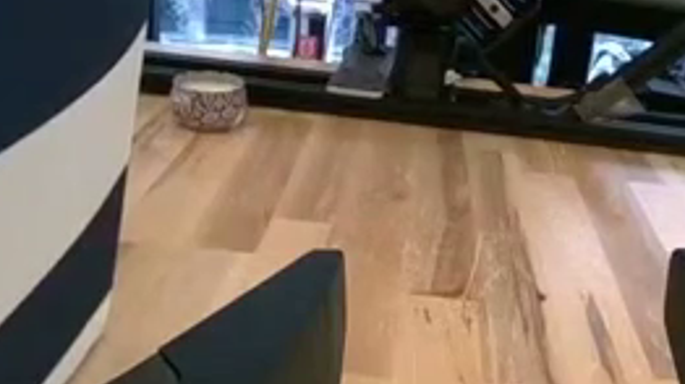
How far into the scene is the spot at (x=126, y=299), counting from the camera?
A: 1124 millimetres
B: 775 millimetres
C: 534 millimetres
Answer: C: 534 millimetres
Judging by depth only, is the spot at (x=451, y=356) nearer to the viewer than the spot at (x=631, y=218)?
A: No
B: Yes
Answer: B: Yes
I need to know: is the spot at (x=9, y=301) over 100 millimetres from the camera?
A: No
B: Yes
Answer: B: Yes
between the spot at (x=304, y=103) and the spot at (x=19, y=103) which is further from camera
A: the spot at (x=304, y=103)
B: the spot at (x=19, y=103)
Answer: A: the spot at (x=304, y=103)
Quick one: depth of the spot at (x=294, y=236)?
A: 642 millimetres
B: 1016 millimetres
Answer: A: 642 millimetres
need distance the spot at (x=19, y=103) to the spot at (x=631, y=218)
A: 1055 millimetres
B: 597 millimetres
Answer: B: 597 millimetres
